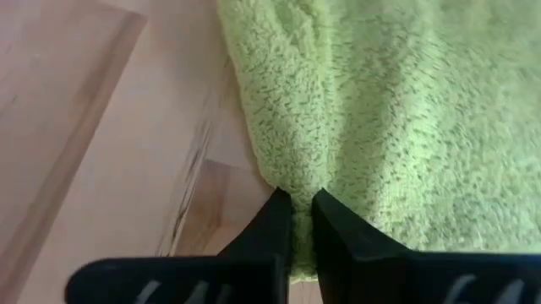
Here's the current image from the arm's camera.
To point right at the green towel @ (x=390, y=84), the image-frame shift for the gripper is up.
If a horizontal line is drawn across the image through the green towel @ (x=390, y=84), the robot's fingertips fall below it.
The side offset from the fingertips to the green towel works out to 41 millimetres to the right.
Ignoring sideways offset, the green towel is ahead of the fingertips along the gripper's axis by 27 millimetres.
